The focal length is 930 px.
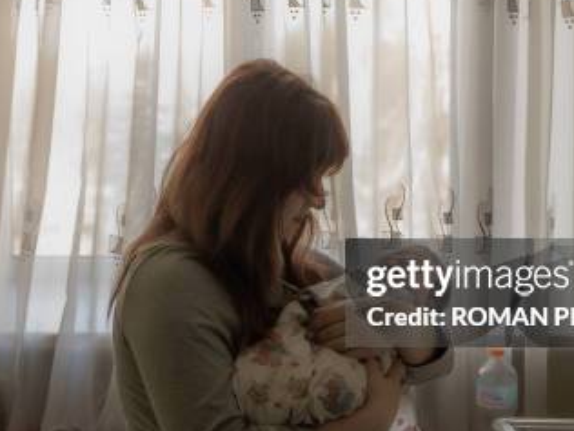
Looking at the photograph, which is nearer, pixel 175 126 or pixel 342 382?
pixel 342 382

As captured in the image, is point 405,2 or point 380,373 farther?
point 405,2

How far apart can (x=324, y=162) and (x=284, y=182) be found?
61 millimetres

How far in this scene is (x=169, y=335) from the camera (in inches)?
42.1

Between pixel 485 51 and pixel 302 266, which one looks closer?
pixel 302 266

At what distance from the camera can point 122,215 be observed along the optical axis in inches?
86.2

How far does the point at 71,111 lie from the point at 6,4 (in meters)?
0.29

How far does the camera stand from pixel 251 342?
1.18 metres

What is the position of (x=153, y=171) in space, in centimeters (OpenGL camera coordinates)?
(-31, 10, -218)

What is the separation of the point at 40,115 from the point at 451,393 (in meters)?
1.17

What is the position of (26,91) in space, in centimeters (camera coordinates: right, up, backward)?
(-62, 29, -218)

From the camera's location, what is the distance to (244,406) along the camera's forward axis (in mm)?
1145

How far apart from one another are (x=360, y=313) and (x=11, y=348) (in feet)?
4.17

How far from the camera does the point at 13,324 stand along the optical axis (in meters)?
2.22

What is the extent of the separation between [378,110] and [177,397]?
4.19ft

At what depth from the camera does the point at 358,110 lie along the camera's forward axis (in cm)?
221

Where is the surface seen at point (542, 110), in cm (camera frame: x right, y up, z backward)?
(60, 25, -222)

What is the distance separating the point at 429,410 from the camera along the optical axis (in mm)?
2270

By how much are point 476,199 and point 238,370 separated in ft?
3.94

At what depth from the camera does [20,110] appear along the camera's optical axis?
218cm

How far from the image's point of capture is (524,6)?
2.21 m
